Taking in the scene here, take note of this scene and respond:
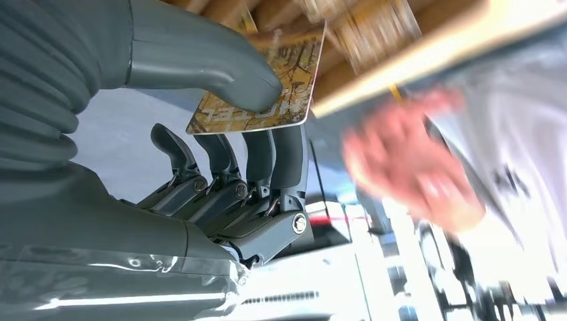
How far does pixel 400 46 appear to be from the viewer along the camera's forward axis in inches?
7.28

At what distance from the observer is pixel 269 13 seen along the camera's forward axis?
0.211 m

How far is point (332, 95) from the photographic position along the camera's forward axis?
0.239m

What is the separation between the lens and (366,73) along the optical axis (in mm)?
206

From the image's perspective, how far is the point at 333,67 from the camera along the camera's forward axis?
0.236 m
